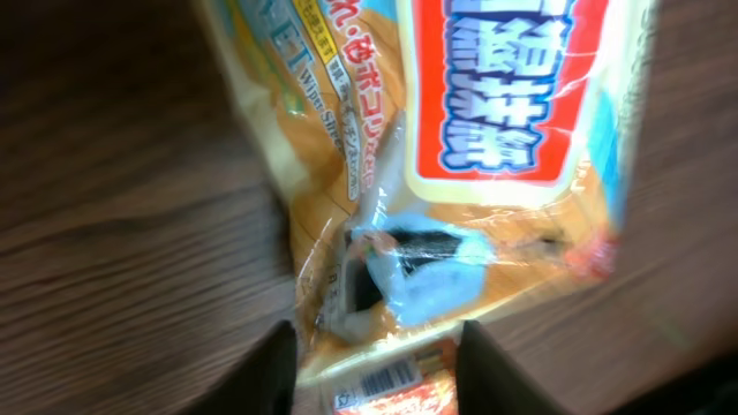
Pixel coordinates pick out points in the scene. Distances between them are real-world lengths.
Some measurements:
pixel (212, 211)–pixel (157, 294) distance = 4.0 cm.
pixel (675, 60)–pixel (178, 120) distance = 19.0 cm.
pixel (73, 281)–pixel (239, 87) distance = 8.7 cm.
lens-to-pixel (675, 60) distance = 15.2 cm.
